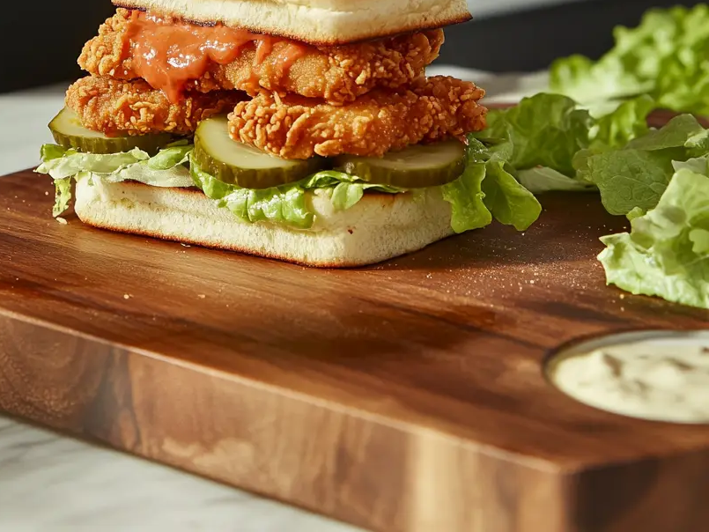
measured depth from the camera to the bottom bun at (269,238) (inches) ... 30.3
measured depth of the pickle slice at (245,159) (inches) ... 30.1
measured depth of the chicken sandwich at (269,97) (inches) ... 30.5
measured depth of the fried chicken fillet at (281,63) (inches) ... 30.2
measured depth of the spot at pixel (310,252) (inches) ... 29.9
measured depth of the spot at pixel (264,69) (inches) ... 30.3
